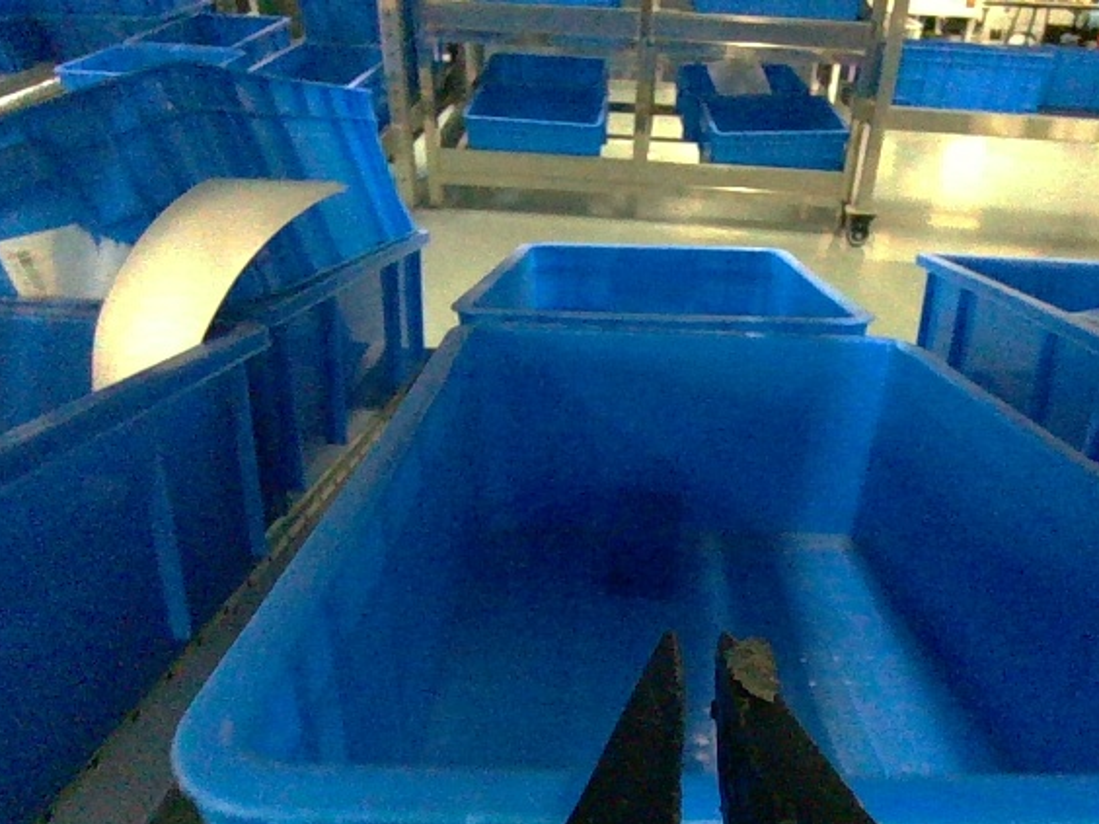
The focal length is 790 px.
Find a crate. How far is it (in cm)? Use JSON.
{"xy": [552, 283], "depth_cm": 95.6}
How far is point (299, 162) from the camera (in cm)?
65.5
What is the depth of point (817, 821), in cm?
6.9
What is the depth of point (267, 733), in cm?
18.6
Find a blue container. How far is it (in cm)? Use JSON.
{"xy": [129, 526], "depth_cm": 38.4}
